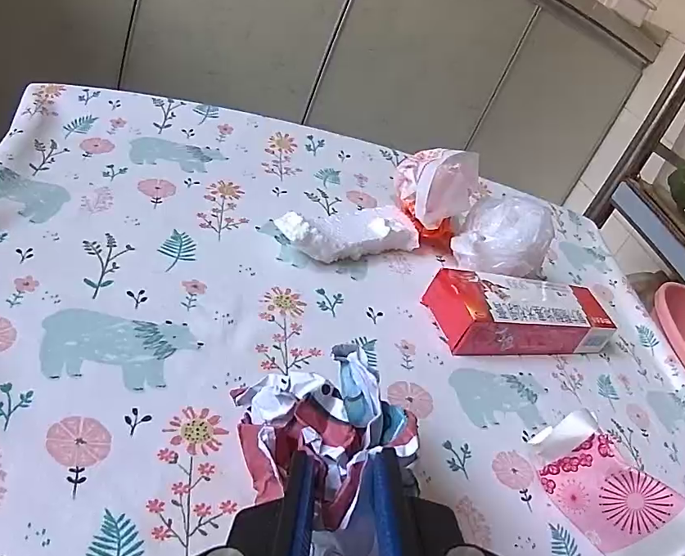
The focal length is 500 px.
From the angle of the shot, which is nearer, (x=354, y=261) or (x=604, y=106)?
(x=354, y=261)

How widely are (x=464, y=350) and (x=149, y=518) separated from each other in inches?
6.85

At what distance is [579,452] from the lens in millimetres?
190

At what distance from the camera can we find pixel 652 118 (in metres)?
0.643

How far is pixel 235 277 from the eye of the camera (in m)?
0.237

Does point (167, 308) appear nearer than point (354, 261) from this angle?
Yes

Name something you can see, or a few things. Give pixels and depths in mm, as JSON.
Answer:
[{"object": "tabletop", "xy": [23, 438], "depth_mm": 136}, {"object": "crumpled paper wad", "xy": [325, 429], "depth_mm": 126}]

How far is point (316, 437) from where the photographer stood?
0.409 ft

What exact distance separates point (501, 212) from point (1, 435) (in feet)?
0.901

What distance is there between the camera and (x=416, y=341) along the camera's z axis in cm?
25.0

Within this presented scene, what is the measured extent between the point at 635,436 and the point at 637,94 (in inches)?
46.70

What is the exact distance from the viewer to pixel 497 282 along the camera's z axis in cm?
27.8

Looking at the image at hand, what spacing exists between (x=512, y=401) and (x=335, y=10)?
0.884m

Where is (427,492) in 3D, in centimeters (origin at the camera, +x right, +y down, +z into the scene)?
(3.3, 8.2, 18.0)

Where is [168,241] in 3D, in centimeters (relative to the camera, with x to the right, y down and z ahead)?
(-8.6, -1.9, 24.0)

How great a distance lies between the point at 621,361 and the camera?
31.7cm

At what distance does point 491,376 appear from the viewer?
0.251 m

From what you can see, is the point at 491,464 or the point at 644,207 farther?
the point at 644,207
